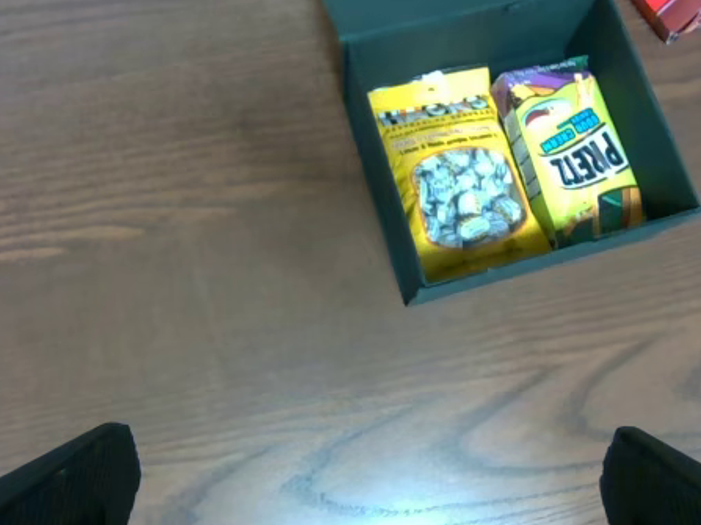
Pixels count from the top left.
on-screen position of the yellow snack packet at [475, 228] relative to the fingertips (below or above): Above.
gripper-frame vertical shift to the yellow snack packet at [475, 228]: Down 62 mm.
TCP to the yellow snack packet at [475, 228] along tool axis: 280 mm.
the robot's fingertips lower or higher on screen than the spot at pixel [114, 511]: Higher.
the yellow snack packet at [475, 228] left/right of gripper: Right.
